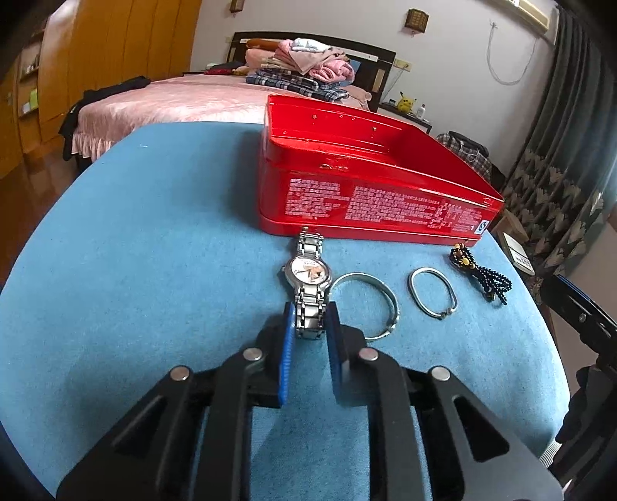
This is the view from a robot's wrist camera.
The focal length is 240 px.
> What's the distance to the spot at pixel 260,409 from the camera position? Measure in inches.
Looks like 3.5 in.
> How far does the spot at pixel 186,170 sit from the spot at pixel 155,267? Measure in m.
Straight line: 0.131 m.
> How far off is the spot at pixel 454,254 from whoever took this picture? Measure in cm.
Approximately 19.2 cm.
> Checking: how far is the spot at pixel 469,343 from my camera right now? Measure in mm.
135 mm.
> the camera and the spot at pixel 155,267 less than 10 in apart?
yes
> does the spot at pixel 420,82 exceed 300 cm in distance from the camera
no
